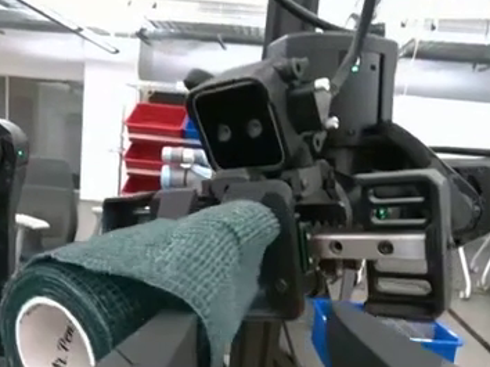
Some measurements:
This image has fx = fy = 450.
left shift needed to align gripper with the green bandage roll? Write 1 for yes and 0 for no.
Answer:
1
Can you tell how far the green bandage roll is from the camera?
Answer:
10.5 cm.
